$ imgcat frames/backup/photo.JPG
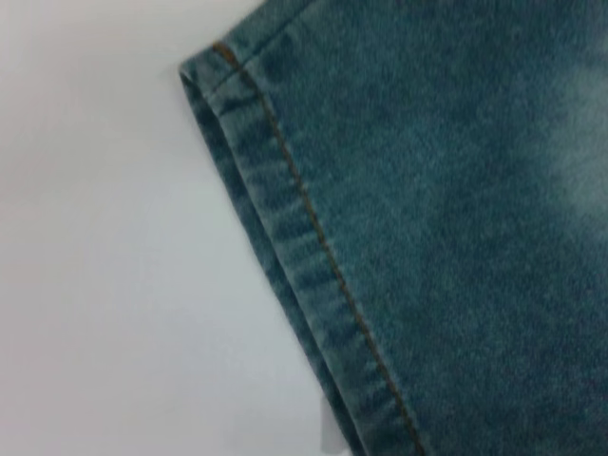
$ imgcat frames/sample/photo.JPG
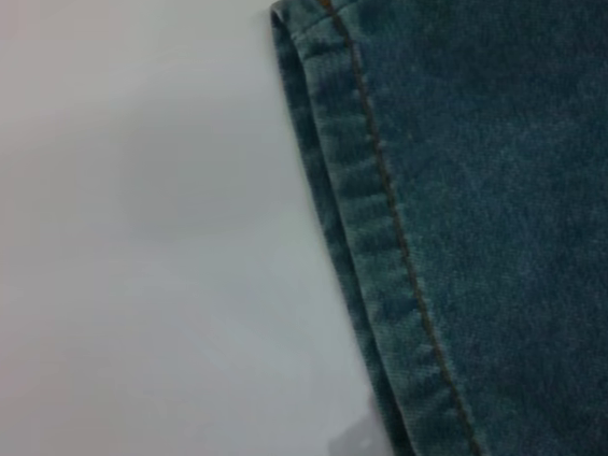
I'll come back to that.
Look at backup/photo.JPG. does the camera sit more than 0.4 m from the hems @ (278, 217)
No.

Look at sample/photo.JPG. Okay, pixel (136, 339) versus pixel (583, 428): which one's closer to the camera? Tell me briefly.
Pixel (583, 428) is in front.

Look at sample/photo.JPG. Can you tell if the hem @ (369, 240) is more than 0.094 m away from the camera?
Yes.

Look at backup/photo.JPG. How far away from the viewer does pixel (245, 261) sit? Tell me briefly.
Around 0.191 m.

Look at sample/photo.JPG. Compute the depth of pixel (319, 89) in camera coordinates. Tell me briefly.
Pixel (319, 89) sits about 0.196 m away.

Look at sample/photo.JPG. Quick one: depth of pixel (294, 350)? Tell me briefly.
Roughly 0.199 m.

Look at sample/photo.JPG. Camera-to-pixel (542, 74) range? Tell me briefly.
It's 0.182 m away.

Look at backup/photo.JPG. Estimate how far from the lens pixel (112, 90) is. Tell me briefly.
Maybe 0.192 m.

